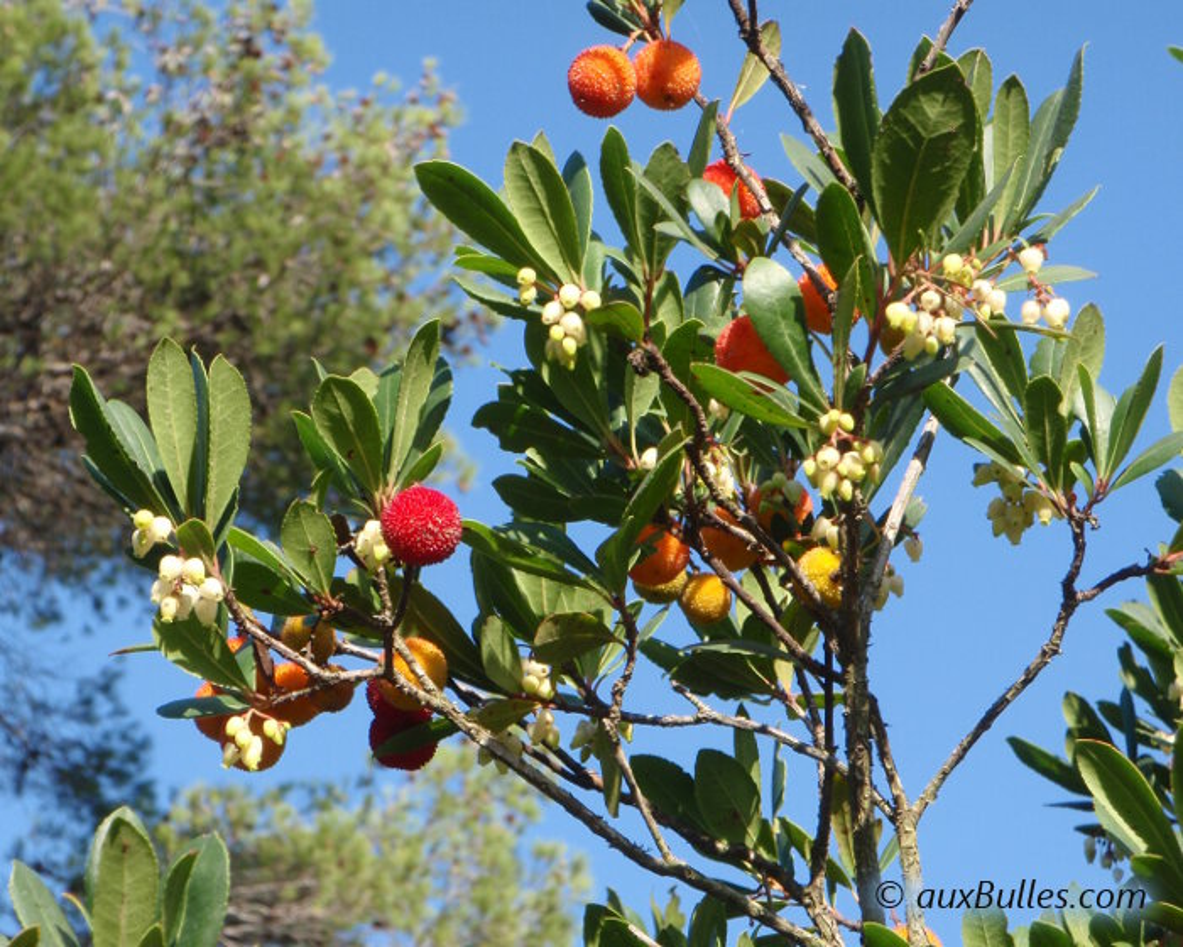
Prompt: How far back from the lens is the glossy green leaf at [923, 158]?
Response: 20.4 in

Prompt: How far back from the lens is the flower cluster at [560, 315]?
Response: 22.0 in

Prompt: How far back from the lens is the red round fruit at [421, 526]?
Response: 21.4 in

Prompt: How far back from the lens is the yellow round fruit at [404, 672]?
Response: 22.6 in

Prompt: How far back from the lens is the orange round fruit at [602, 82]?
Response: 26.7 in

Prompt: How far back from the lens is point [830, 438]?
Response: 21.1 in

